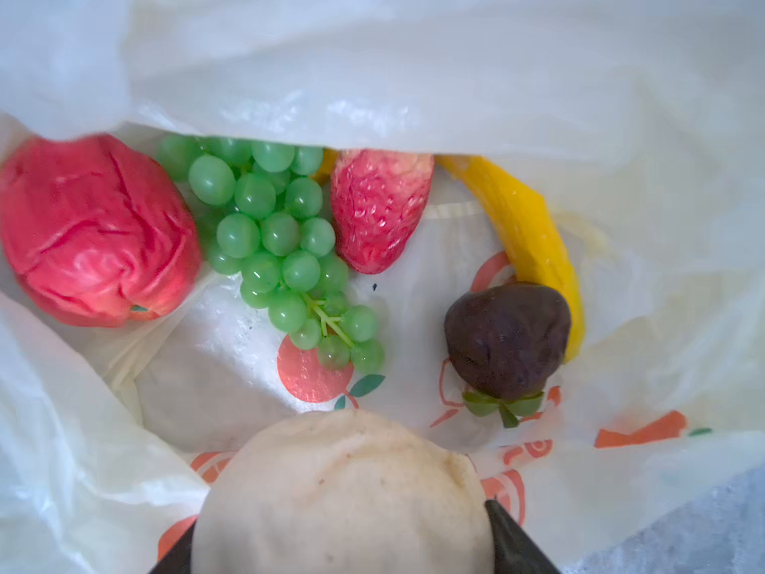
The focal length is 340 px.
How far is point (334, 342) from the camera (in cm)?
18.1
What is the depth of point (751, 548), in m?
0.249
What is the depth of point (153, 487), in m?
0.116
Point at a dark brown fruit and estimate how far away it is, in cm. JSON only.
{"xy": [507, 340], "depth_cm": 16.0}
